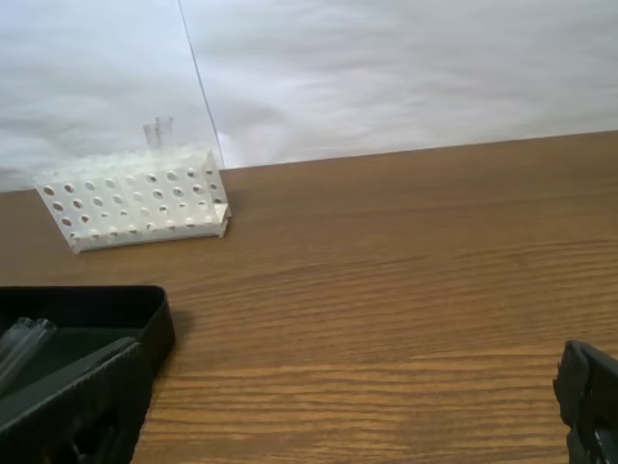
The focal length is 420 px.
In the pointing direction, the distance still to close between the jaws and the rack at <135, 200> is 0.34 m.
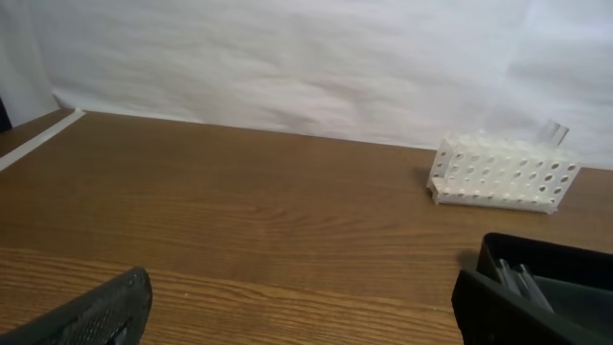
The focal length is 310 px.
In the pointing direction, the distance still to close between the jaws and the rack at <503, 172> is 0.33 m.
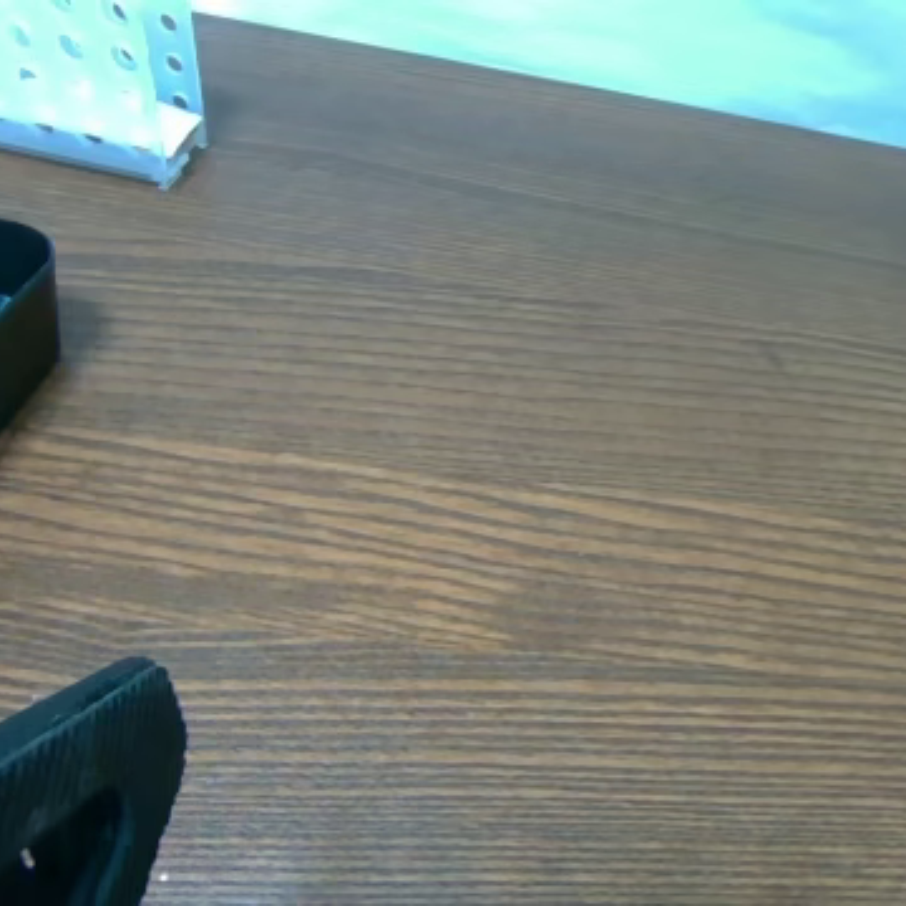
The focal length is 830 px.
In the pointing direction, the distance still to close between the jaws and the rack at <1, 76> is 0.34 m.
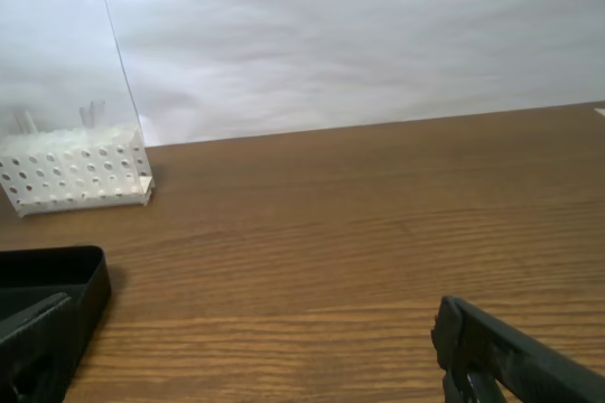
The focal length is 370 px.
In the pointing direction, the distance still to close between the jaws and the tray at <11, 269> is 0.21 m.
